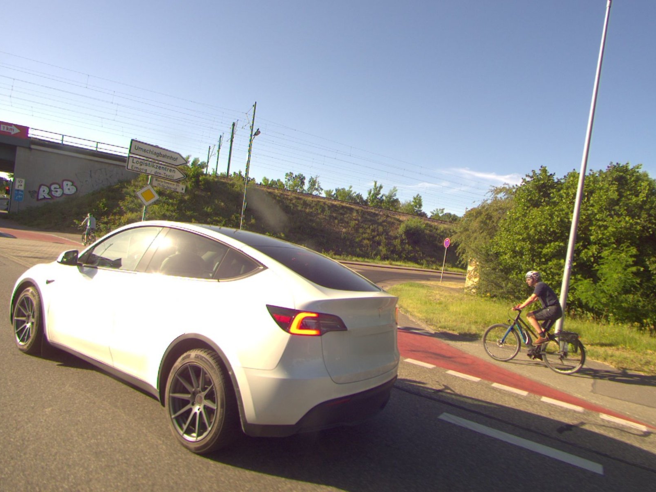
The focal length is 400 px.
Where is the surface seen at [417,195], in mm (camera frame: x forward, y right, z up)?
(65849, 14854, 8000)

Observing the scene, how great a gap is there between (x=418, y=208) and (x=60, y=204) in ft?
156

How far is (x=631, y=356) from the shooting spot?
29.0 feet

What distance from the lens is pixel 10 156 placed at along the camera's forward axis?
38.0 meters

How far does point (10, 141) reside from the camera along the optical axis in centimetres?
3612

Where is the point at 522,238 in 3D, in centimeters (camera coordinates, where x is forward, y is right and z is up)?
(1390, 687, 28)

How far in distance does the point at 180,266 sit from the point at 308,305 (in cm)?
135

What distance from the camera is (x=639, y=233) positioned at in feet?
38.9

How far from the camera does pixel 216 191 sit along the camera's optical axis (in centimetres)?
4058

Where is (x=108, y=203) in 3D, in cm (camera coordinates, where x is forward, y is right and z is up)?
(3436, -1777, 327)

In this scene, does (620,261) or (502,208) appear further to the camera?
(502,208)

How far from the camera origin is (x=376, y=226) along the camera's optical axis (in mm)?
47951

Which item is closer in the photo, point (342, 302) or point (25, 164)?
point (342, 302)

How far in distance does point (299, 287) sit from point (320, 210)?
43321 millimetres

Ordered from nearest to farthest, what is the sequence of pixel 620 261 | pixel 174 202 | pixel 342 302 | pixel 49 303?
1. pixel 342 302
2. pixel 49 303
3. pixel 620 261
4. pixel 174 202

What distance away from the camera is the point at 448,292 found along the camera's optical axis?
2148cm

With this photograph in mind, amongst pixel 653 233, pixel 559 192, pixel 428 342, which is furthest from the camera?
pixel 559 192

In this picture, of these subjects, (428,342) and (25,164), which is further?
(25,164)

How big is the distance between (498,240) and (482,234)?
15.1 ft

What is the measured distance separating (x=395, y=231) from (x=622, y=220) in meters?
36.5

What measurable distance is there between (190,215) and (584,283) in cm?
3054

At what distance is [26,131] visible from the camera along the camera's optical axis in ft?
118

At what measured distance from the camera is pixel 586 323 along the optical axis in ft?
42.8
